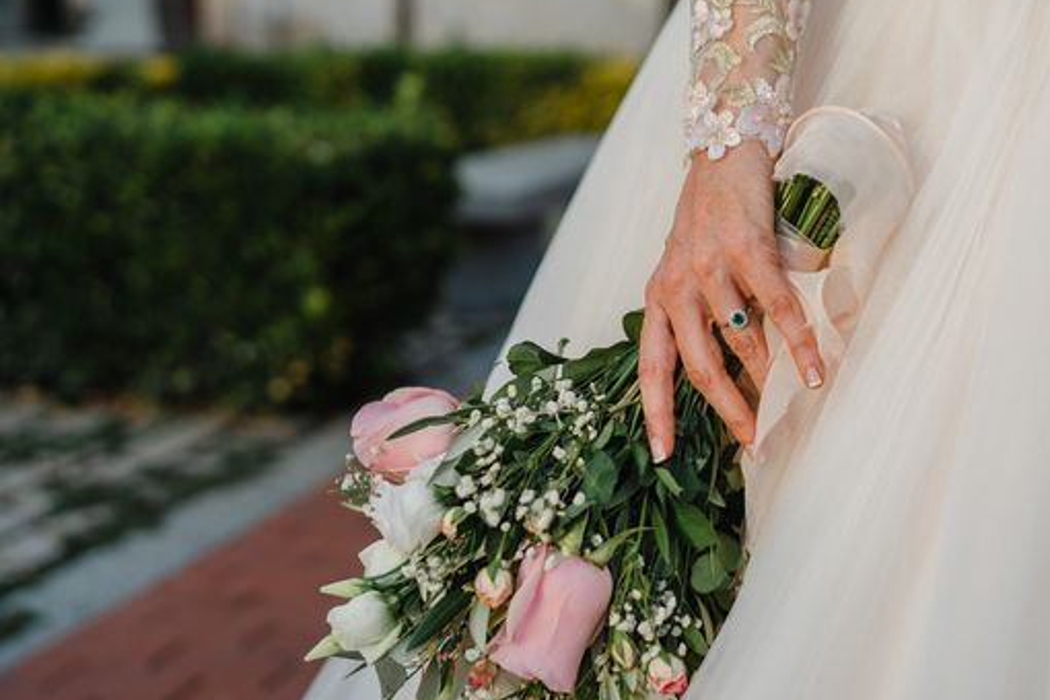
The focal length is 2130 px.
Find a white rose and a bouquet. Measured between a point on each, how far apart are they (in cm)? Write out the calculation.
White rose: pixel (406, 513), depth ≈ 120.5 cm
Bouquet: pixel (548, 550), depth ≈ 118.1 cm
Offset in the image plane ≈ 8.4 cm
Depth offset = 120.5 - 118.1 = 2.4 cm
Distance = √(offset in the image plane² + depth offset²) = √(8.4² + 2.4²) = 8.7 cm
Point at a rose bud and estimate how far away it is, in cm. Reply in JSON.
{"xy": [552, 618], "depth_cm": 115.3}
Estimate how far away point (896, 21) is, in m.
1.274
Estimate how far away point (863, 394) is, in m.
1.174
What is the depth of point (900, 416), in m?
1.157
